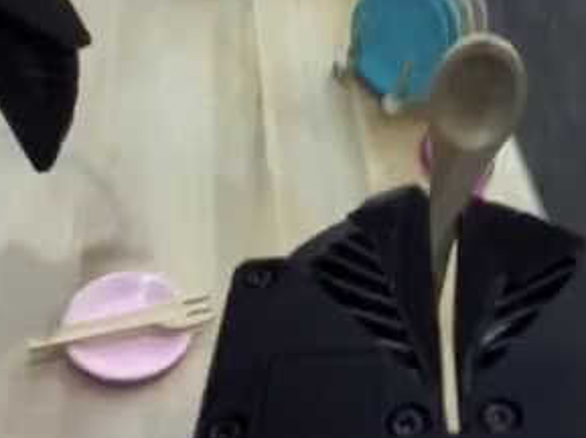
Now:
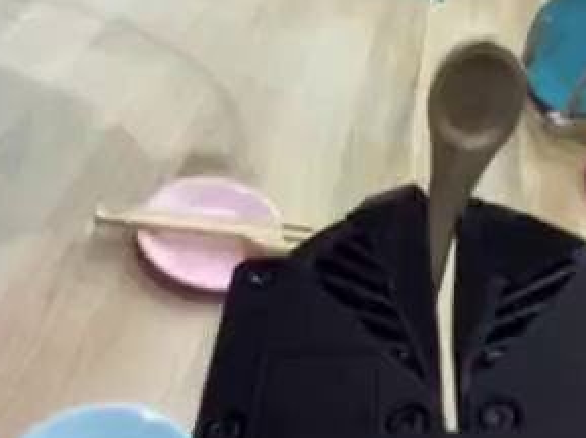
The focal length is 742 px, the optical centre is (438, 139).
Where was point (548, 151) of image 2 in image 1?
[385, 134]
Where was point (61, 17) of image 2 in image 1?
out of view
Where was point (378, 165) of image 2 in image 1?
[248, 205]
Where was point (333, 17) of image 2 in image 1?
[168, 49]
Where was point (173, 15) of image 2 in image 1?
hidden
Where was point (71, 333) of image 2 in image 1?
out of view
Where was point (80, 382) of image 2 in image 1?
out of view
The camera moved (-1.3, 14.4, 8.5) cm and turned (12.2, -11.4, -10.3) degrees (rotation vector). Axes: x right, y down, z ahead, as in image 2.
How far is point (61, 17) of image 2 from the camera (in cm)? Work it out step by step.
Match in image 1: out of view, so can't triangulate
Depth ≈ 49.9 cm
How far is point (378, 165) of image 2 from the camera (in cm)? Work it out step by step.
Match in image 1: (248, 205)
Lens distortion: small
Without the rotation = (248, 205) rotated by (-12.2, 11.4, 10.3) degrees = (372, 342)
Disparity in y = 342 - 165 = 177 px
Pixels from centre = 342 - 139 = 203 px
Depth = (focal length × move down - pixels from centre × move ahead) / disparity = (742 × 14.4 - 203 × 8.5) / 177 = (10684.8 - 1725.5) / 177 = 8959.3 / 177 = 50.6 cm
